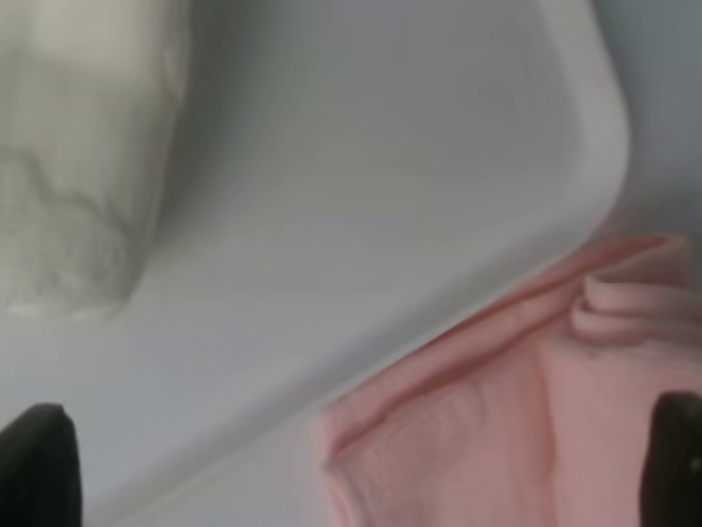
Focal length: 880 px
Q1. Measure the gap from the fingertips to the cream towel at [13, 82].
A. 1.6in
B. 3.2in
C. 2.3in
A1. B.

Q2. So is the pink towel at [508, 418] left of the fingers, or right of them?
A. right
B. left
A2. A.

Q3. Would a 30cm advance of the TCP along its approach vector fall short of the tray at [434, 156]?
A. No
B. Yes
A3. A.

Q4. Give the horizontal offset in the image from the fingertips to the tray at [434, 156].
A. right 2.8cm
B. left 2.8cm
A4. A.

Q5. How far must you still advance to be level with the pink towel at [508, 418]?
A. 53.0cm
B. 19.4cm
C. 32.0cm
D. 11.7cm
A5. D.

